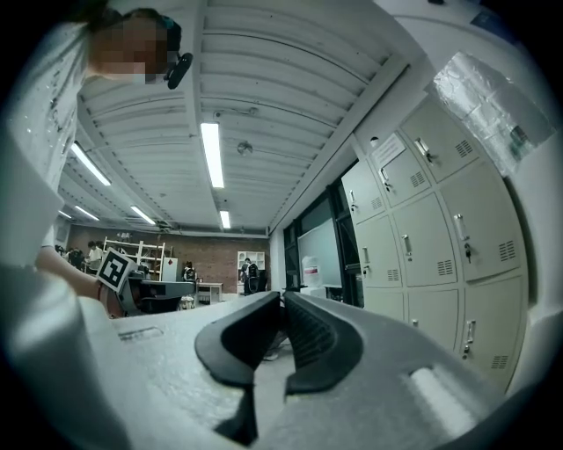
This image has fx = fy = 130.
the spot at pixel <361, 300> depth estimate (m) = 1.71
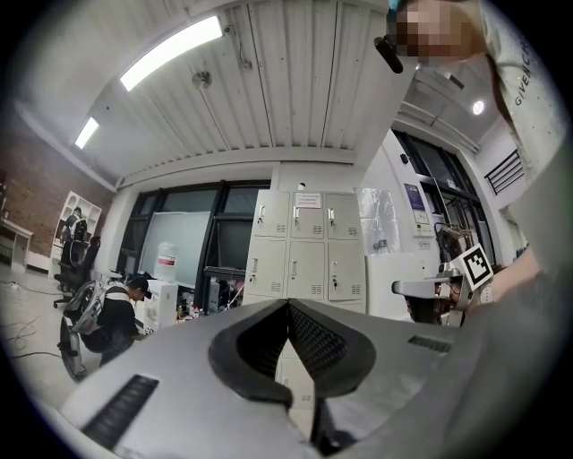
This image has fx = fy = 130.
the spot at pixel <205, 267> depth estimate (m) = 1.73
